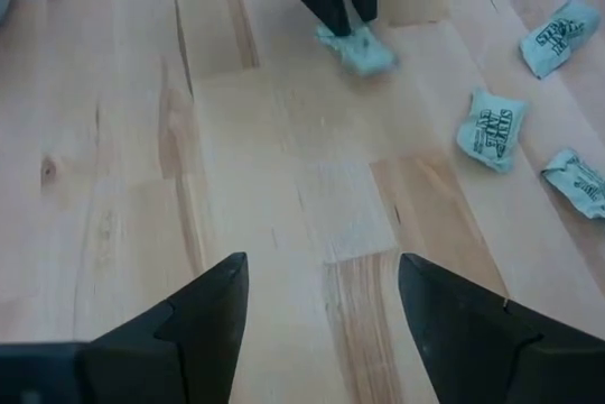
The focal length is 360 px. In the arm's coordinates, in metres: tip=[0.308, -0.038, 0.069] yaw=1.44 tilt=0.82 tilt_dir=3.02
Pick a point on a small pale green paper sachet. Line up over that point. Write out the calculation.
Small pale green paper sachet: at (601, 201)
Where the gripper would land: (316, 311)
Gap right in the image ~ 0.146 m
Gap up in the image ~ 0.051 m
Image right, in the arm's axes = (cos(yaw), sin(yaw)) = (cos(1.44), sin(1.44)) = (0.130, 0.991)
Image up, in the arm's axes = (-sin(yaw), cos(yaw)) = (-0.991, 0.130)
Move = gap right * image right + gap up * image up = 0.146 * (0.130, 0.991) + 0.051 * (-0.991, 0.130) = (-0.032, 0.151) m
Target = tip + move = (0.308, -0.038) + (-0.032, 0.151) = (0.276, 0.113) m
Length of the move = sqrt((-0.032)**2 + 0.151**2) = 0.154 m
Already lined up (within 0.02 m)? 0.154 >= 0.02, so no
